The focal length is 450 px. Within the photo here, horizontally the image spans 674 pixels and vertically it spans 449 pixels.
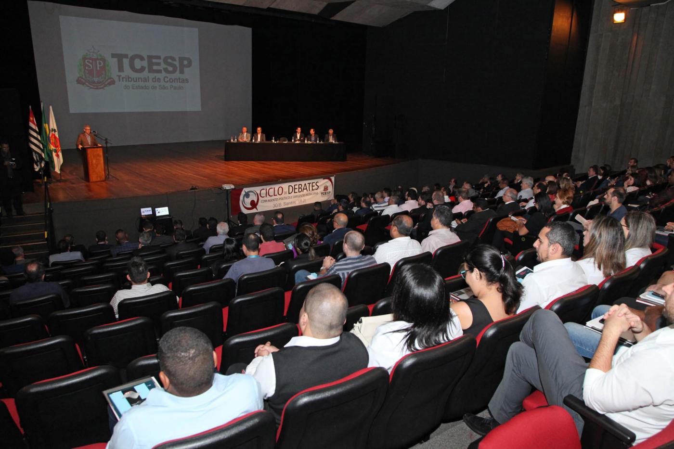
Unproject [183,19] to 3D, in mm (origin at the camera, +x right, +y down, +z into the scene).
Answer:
(-4863, -6505, 14297)

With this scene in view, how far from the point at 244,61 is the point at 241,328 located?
14.7m

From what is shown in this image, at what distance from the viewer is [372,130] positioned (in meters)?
14.7

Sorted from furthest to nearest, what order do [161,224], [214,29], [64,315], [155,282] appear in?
[214,29]
[161,224]
[155,282]
[64,315]

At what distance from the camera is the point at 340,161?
13.6m

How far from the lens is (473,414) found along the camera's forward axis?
7.94 feet

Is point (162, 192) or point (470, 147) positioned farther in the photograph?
point (470, 147)

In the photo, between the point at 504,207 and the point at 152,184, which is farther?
the point at 152,184

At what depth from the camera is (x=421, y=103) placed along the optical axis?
13.6 metres

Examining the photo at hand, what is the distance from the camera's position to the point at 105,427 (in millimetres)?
2213

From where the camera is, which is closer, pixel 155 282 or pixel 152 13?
pixel 155 282

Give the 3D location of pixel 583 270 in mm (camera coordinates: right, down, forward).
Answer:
(1749, 324, 3195)

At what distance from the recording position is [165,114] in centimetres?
1484

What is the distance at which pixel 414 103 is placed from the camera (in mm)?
13750

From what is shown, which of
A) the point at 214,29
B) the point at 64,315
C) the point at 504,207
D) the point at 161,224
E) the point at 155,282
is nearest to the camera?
the point at 64,315

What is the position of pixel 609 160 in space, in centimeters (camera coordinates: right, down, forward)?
(739, -174, 1222)

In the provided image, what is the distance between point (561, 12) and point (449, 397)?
11629 millimetres

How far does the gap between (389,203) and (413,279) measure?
5.66 m

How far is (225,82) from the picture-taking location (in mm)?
15875

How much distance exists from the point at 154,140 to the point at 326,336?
1485 cm

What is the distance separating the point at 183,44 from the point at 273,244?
39.0 ft

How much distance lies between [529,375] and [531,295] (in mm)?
811

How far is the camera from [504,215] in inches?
225
